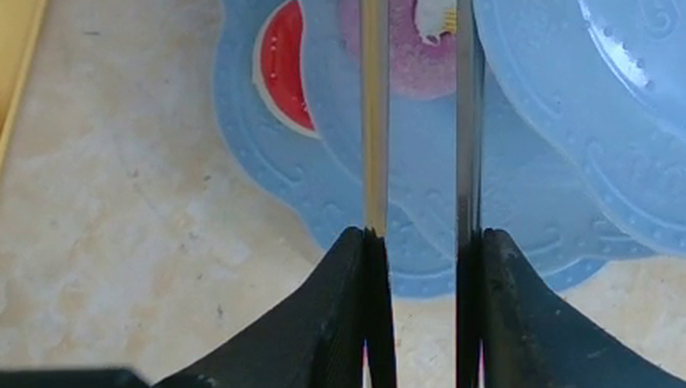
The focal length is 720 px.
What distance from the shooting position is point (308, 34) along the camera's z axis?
0.230 metres

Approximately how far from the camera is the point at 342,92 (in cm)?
23.6

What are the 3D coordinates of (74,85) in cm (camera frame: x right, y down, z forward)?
(-12.2, -5.1, 34.5)

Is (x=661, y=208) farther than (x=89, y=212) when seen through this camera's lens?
No

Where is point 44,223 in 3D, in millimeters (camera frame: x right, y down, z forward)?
(-135, 13, 347)

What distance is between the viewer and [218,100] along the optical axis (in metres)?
0.331

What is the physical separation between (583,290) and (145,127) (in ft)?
0.784

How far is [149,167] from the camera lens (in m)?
0.351

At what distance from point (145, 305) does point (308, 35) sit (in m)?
0.180

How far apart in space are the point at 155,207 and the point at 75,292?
5.2 cm

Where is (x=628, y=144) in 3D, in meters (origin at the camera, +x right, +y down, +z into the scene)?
(0.066, -0.011, 0.158)

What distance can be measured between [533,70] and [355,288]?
67mm

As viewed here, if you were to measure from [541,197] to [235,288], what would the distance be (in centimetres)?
16.5

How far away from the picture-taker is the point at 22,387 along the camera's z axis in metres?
0.036

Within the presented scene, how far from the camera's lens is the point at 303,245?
14.23 inches

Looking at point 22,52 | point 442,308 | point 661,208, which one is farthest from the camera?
point 442,308

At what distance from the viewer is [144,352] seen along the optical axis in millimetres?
355

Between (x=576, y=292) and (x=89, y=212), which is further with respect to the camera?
(x=576, y=292)

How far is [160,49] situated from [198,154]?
2.07 inches

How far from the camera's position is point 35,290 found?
1.142ft

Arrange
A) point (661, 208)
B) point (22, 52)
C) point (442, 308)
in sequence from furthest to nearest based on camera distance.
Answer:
1. point (442, 308)
2. point (22, 52)
3. point (661, 208)

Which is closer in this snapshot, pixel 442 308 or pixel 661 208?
pixel 661 208

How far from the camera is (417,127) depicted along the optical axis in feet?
0.784
